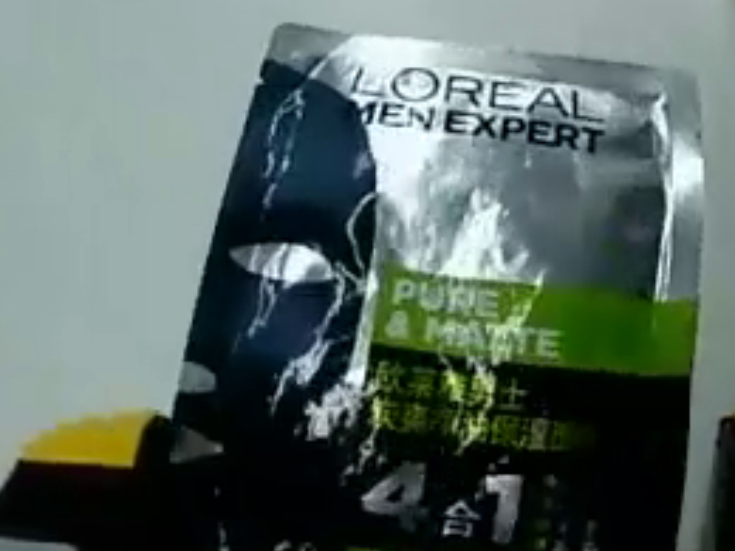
Depth of the surface at 26,117 from the viewer? Answer in centimetres. Roughly is fine.
17 cm.

Is the surface at 388,495 at a shallower depth than the surface at 320,49? (Y/N)
Y.

If I'm looking through this camera, how far away is the surface at 312,450? Answer in centimetres. Roughly is fine.
13 cm.

How far into the scene is the surface at 258,278, counting from the camera? Answer in centimetres. Roughly is fine.
14 cm.

What is the distance between the camera and the surface at 575,309? Answer in centimetres. Roughly is fine.
13 cm.

what depth is the surface at 323,190 at
Answer in centimetres. Roughly is fine.
15 cm.

